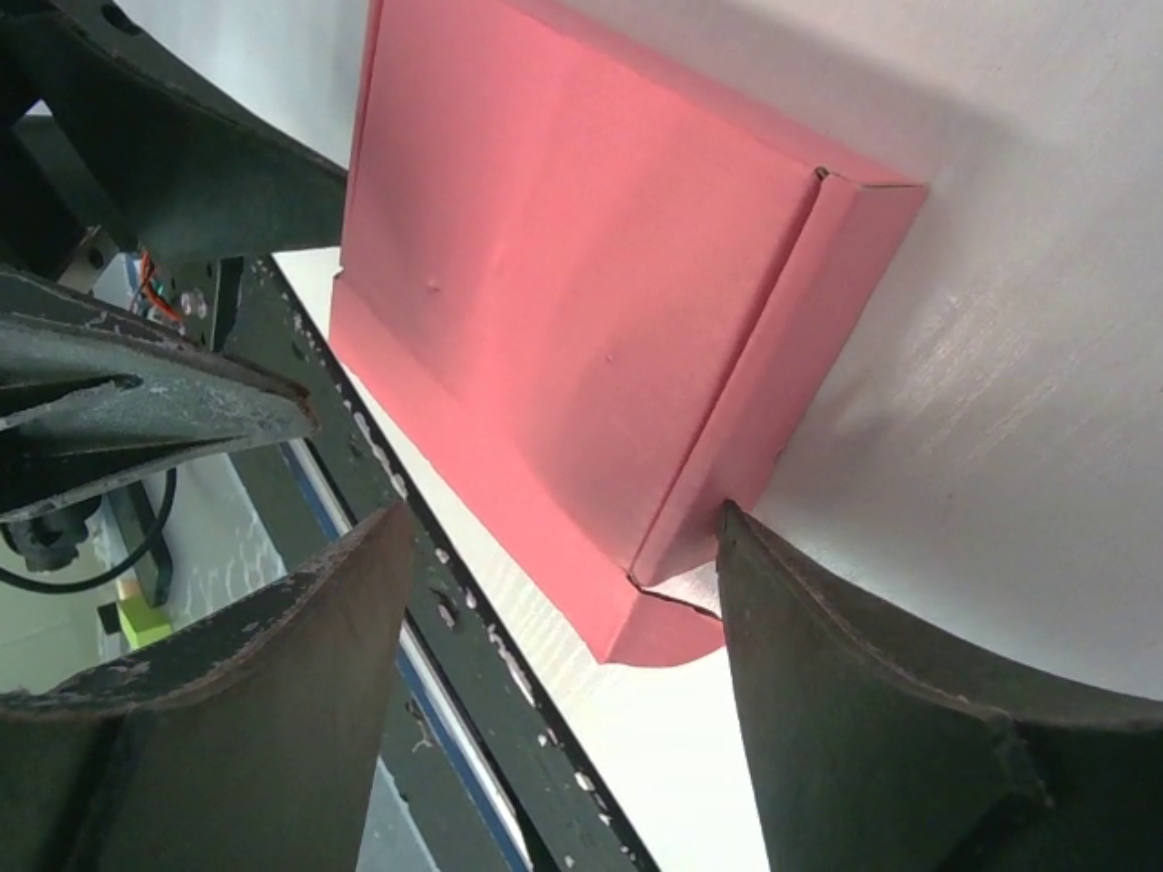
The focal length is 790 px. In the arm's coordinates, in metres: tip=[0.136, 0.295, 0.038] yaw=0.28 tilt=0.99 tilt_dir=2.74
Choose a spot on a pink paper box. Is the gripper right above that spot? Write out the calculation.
Pink paper box: at (618, 244)
Where the gripper would land: (583, 516)
Gap right in the picture: about 0.007 m
Gap up in the picture: about 0.052 m
Picture right, in the arm's axes = (cos(yaw), sin(yaw)) = (cos(0.28), sin(0.28)) = (0.961, 0.276)
Picture up, in the arm's axes = (-sin(yaw), cos(yaw)) = (-0.276, 0.961)
Move = gap right * picture right + gap up * picture up = 0.007 * (0.961, 0.276) + 0.052 * (-0.276, 0.961) = (-0.008, 0.052) m
New position = tip + move = (0.136, 0.295) + (-0.008, 0.052) = (0.128, 0.347) m
Distance to move = sqrt((-0.008)^2 + 0.052^2) = 0.053 m
Lined up (within 0.02 m)? 0.053 >= 0.02, so no
